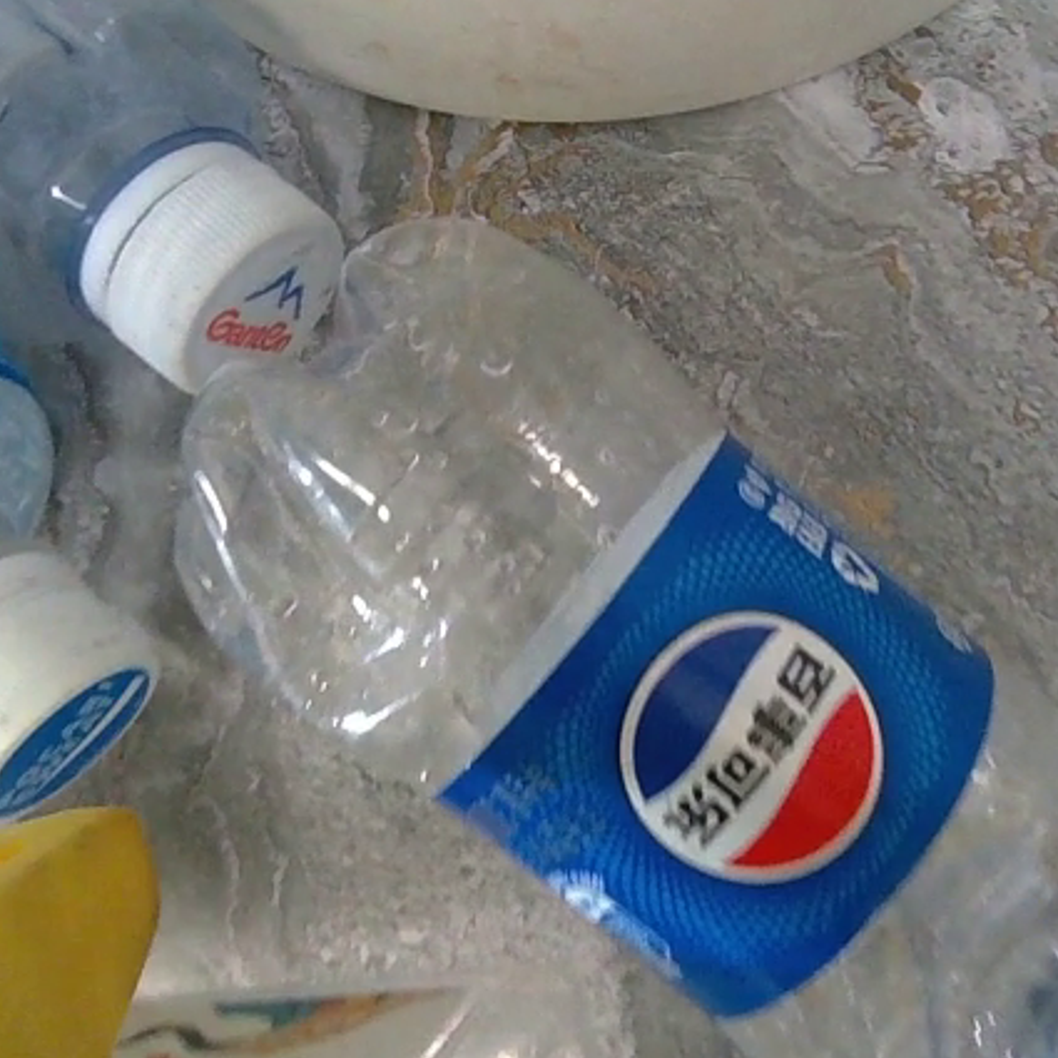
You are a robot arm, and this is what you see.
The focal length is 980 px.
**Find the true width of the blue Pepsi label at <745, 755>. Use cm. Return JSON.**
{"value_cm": 4.0}

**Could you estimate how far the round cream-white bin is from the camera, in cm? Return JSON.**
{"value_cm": 12.2}

